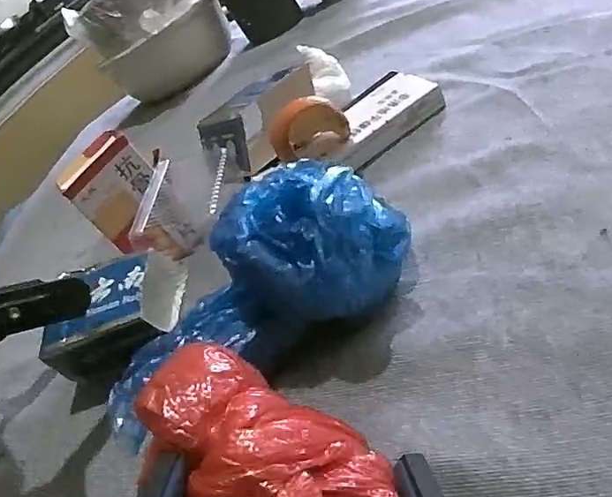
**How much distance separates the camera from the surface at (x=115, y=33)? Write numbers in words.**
five hundred seventy-five millimetres

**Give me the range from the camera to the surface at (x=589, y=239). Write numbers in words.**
one hundred eighty-eight millimetres

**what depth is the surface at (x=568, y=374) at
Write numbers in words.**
one hundred fifty-four millimetres

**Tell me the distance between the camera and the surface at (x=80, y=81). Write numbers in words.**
eight hundred thirty-two millimetres

